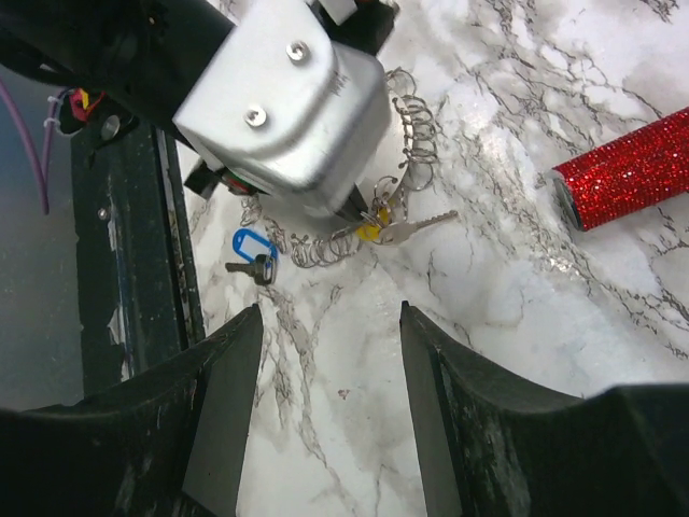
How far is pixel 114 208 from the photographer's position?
0.439 metres

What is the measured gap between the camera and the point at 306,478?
0.281 m

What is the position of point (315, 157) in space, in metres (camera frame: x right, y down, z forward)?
(-0.008, -0.026, 0.105)

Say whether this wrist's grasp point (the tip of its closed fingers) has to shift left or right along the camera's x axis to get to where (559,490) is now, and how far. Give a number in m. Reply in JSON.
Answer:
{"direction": "right", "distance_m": 0.030}

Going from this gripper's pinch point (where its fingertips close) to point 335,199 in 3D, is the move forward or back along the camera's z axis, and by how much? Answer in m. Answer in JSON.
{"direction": "back", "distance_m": 0.025}

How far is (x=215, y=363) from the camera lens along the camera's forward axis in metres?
0.097

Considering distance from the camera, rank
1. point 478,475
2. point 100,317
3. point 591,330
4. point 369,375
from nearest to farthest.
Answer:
point 478,475
point 591,330
point 369,375
point 100,317

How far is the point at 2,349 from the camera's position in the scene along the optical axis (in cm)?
47.2

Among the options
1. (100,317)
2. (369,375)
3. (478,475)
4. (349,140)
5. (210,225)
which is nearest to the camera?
(478,475)

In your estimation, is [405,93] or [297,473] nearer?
[297,473]

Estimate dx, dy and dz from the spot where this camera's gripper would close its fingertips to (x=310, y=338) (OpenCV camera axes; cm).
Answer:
(-2.0, 3.6, 15.5)

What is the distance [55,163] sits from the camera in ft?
1.679

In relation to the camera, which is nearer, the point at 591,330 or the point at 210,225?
the point at 591,330

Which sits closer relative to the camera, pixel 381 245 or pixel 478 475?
pixel 478 475

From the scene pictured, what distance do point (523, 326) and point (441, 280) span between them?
5.6cm

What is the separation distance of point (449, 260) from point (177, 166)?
291 millimetres

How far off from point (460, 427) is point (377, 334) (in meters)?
0.209

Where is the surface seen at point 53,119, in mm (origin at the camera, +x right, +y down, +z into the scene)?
(-376, -181, 534)

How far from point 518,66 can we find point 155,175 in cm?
34.4

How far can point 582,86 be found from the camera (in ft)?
0.850

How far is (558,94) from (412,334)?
220 millimetres

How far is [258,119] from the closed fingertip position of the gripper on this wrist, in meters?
0.073

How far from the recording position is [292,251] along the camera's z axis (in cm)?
32.7

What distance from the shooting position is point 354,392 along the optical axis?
0.919 feet

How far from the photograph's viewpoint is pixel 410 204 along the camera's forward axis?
0.960 feet

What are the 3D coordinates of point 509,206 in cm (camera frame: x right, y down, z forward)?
(10.1, -3.4, 26.3)

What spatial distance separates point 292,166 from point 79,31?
0.100 meters
